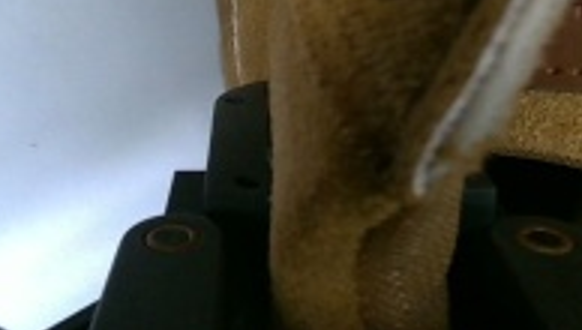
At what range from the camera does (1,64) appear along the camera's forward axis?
0.602 feet

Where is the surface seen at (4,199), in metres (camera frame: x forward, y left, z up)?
(0.198, 0.088, -0.011)

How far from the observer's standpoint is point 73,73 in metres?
0.187

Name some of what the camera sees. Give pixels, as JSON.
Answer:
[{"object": "suede collar", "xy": [334, 244]}]

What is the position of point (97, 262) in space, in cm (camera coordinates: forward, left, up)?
(21.1, 6.3, -3.1)

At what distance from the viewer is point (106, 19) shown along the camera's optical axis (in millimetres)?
183

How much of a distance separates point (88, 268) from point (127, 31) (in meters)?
0.079

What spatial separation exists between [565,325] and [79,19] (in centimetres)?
15.8

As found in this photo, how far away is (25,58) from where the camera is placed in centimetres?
18.4

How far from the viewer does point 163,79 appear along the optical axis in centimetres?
19.2

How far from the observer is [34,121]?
19.1cm

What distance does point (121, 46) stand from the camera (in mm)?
187

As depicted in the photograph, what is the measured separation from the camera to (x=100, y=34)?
18.5 cm
